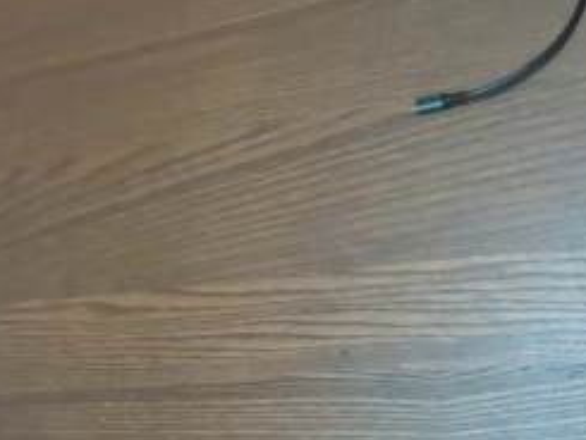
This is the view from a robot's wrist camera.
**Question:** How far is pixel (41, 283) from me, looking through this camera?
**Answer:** 647 millimeters

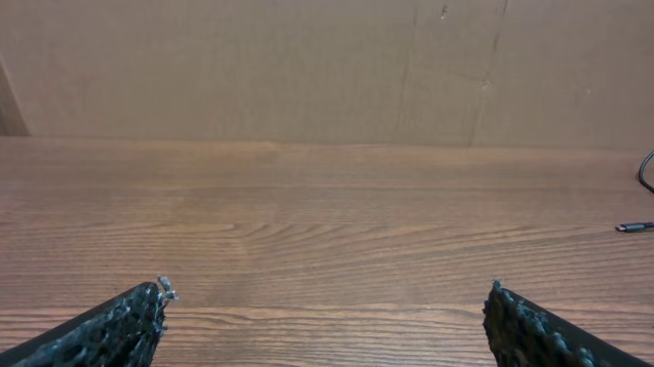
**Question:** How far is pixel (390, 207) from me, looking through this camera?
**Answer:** 444 millimeters

